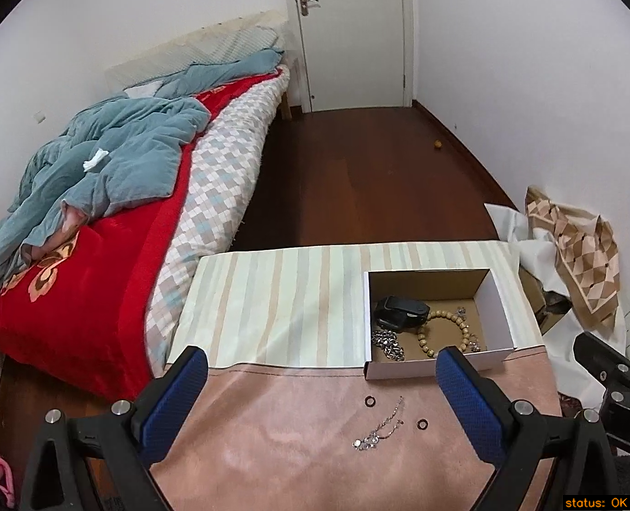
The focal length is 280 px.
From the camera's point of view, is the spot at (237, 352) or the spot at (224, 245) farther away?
I'd go with the spot at (224, 245).
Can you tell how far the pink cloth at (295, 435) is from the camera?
The depth is 284 millimeters.
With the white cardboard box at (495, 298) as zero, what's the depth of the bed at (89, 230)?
227 millimeters more distance.
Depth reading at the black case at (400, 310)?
About 329 millimeters from the camera.
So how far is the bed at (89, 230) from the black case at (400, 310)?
720 millimeters
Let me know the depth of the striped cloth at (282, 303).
It's about 415 millimeters away.
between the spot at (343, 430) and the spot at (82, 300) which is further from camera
The spot at (82, 300), it's more distant.
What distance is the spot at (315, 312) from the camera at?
Roughly 391 millimeters.
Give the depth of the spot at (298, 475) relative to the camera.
Somewhere near 249 millimeters.
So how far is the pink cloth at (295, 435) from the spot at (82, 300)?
About 436 millimeters apart.
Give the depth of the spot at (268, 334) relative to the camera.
Depth: 370 millimeters.
